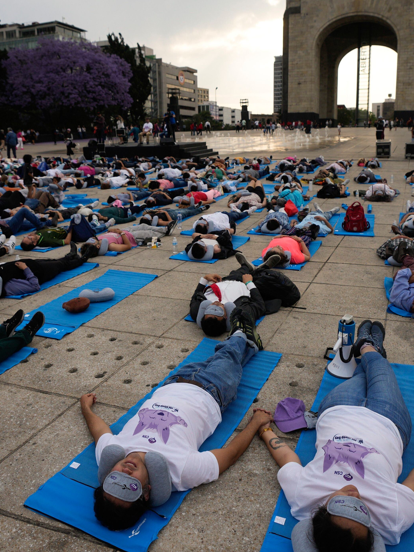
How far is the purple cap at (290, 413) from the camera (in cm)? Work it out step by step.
Edges: (290, 397), (290, 431)
Physical size ≈ 28.8 cm
Size in the image = 431 - 397 = 34 px
Focal length ≈ 430 px
Depth = focal length * physical size / size in the image = 430 * 28.8 / 34 = 364.2 cm
